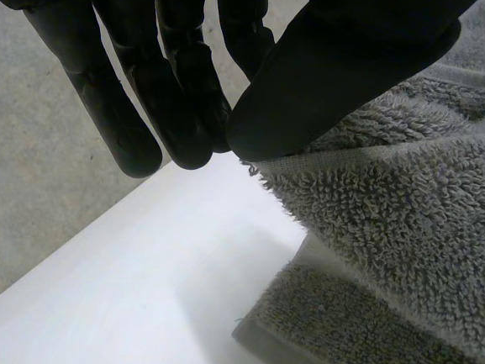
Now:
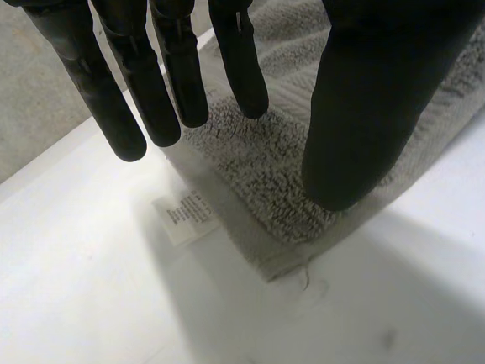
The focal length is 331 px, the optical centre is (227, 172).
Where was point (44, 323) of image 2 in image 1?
out of view
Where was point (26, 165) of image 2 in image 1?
[18, 280]
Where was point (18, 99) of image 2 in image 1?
[14, 221]
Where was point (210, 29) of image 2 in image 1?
hidden
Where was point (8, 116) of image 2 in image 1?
[5, 236]
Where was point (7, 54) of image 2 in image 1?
[8, 183]
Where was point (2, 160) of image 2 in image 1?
out of view
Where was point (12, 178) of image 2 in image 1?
[3, 295]
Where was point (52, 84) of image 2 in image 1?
[46, 205]
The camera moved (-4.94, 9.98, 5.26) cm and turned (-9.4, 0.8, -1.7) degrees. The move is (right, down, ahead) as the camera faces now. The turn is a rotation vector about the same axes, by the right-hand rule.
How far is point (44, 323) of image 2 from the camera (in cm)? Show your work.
In image 1: out of view, so can't triangulate
Depth by eye: about 18.8 cm
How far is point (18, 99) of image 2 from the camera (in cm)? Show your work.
In image 1: (14, 221)
Lens distortion: small
Corrected for the turn = (14, 221) rotated by (9.4, -0.8, 1.7) degrees = (9, 160)
Shift in y = 160 - 99 = 61 px
Pixels from centre = 160 - 172 = -12 px
Depth = (focal length * move down - pixels from centre * move ahead) / shift = (331 * 9.98 - (-12) * 5.26) / 61 = (3303.38 - (-63.12)) / 61 = 3366.5 / 61 = 55.2 cm
